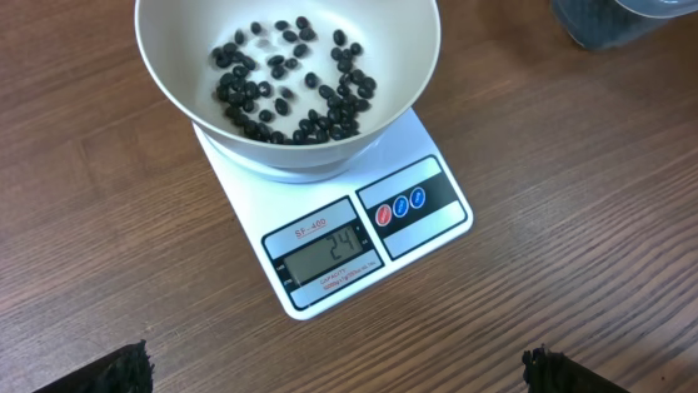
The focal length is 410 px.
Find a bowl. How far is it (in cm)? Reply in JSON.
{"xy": [185, 26], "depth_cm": 25.1}
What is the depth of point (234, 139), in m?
0.197
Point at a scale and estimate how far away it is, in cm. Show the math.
Position in the image: (343, 219)
Opposite edges: (242, 227), (427, 135)
Size in pixels = √((427 - 242)² + (227 - 135)²) = 207 px
True size ≈ 14.9 cm
Distance = focal length · true size / size in pixels = 410 · 14.9 / 207 = 29.5 cm
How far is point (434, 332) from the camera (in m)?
0.288
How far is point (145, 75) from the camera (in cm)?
31.4
